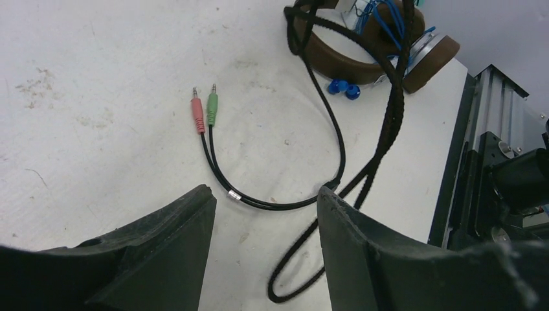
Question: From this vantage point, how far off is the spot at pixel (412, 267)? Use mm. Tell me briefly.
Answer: The depth of the spot at pixel (412, 267) is 45 mm.

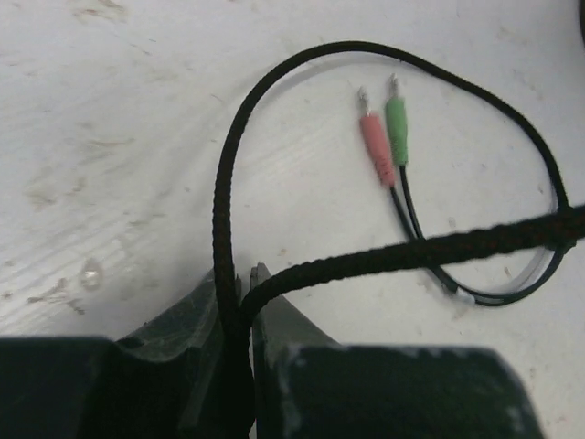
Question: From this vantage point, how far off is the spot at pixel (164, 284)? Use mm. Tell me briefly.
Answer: The depth of the spot at pixel (164, 284) is 141 mm.

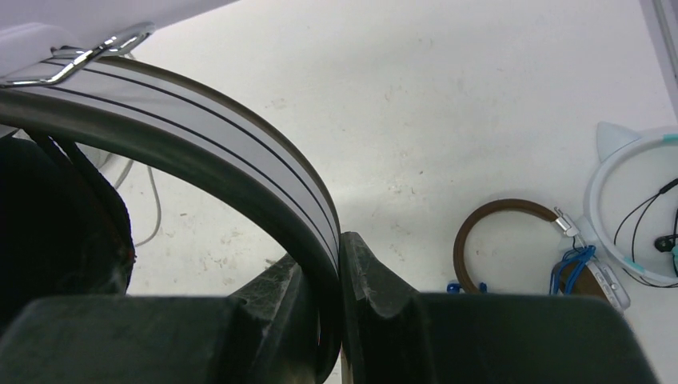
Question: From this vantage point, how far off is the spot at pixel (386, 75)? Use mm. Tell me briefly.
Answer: The depth of the spot at pixel (386, 75) is 520 mm.

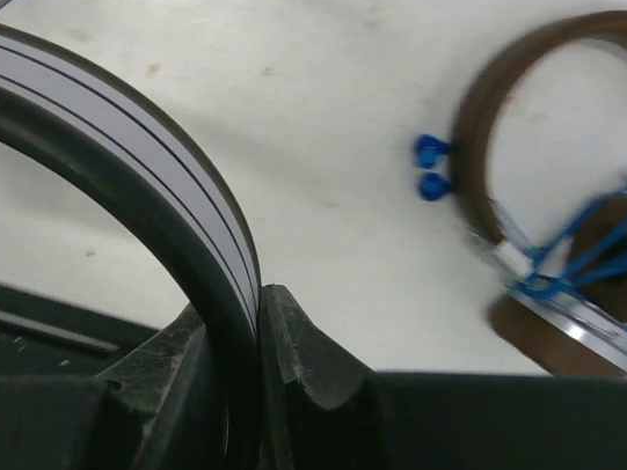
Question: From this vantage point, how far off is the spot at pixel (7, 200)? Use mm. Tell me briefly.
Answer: The depth of the spot at pixel (7, 200) is 271 mm.

